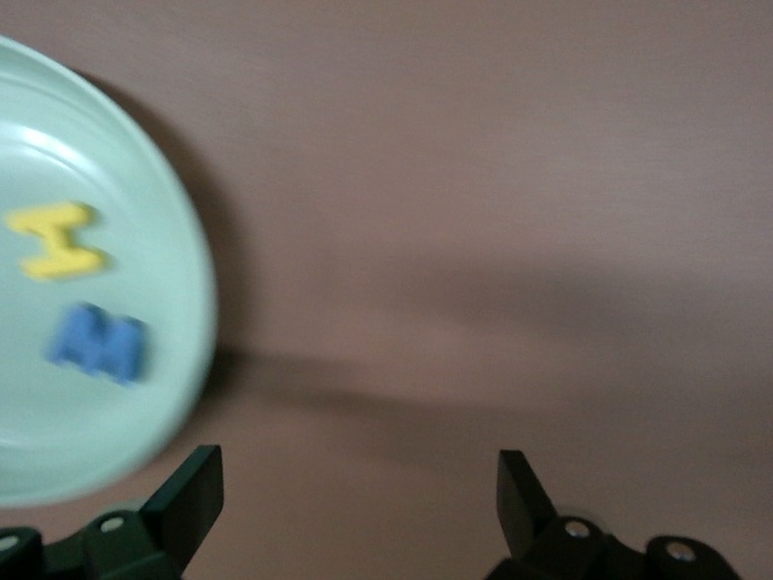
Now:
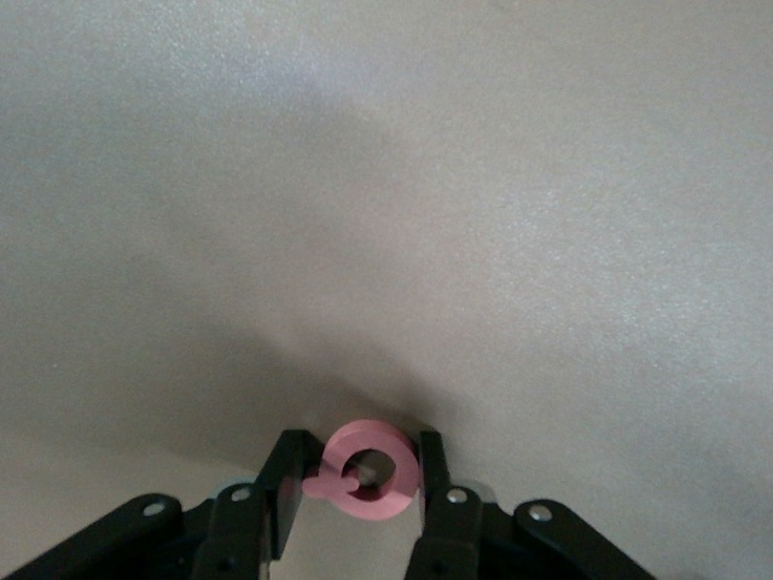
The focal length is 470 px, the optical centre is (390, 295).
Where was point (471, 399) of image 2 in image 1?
out of view
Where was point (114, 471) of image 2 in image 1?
[708, 514]
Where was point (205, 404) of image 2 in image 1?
[755, 455]
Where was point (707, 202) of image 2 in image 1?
out of view
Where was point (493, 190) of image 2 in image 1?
out of view
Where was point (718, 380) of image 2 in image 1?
out of view
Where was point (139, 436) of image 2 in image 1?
[719, 488]
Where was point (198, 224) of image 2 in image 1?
[735, 362]
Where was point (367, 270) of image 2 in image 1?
out of view
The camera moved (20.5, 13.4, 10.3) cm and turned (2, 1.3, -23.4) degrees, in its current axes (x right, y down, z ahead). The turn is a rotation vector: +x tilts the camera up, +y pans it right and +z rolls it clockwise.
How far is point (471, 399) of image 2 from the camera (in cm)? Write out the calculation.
In image 1: out of view, so can't triangulate
Depth by eye: about 15.3 cm
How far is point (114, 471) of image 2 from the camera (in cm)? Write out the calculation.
In image 1: (708, 514)
Lens distortion: small
With the camera's turn undone = (708, 514) rotated by (-2, -1.3, 23.4) degrees = (583, 639)
Disparity in x = 583 - 114 = 469 px
Pixels from centre = 583 - 390 = 193 px
Depth = (focal length * move right - pixels from centre * move ahead) / disparity = (470 * 20.5 - 193 * 10.3) / 469 = (9635 - 1987.9) / 469 = 7647.1 / 469 = 16.3 cm
